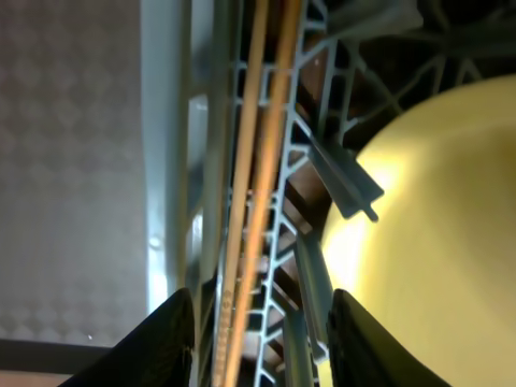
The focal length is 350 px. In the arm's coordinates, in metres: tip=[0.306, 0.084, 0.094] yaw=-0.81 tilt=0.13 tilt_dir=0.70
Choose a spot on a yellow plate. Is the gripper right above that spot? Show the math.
Yellow plate: pixel (476, 216)
Where the gripper would land: (257, 206)
Error right in the picture ≈ 0.116 m
Error up in the picture ≈ -0.006 m
Picture right, in the arm's axes = (cos(yaw), sin(yaw)) = (cos(-0.81), sin(-0.81)) = (0.689, -0.724)
Picture up, in the arm's axes = (-sin(yaw), cos(yaw)) = (0.724, 0.689)
Move = error right * picture right + error up * picture up = 0.116 * (0.689, -0.724) + (-0.006) * (0.724, 0.689) = (0.076, -0.088) m
New position = tip + move = (0.306, 0.084) + (0.076, -0.088) = (0.382, -0.004) m
Distance to move = sqrt(0.076^2 + (-0.088)^2) = 0.116 m
Lined up (within 0.02 m)? 0.116 >= 0.02, so no
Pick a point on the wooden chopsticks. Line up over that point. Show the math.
Wooden chopsticks: pixel (261, 161)
Where the gripper would land: (257, 206)
Error right in the picture ≈ 0.002 m
Error up in the picture ≈ 0.024 m
Picture right, in the arm's axes = (cos(yaw), sin(yaw)) = (cos(-0.81), sin(-0.81)) = (0.689, -0.724)
Picture up, in the arm's axes = (-sin(yaw), cos(yaw)) = (0.724, 0.689)
Move = error right * picture right + error up * picture up = 0.002 * (0.689, -0.724) + 0.024 * (0.724, 0.689) = (0.019, 0.015) m
New position = tip + move = (0.306, 0.084) + (0.019, 0.015) = (0.325, 0.099) m
Distance to move = sqrt(0.019^2 + 0.015^2) = 0.024 m
Lined up already (within 0.02 m)? 0.024 >= 0.02, so no
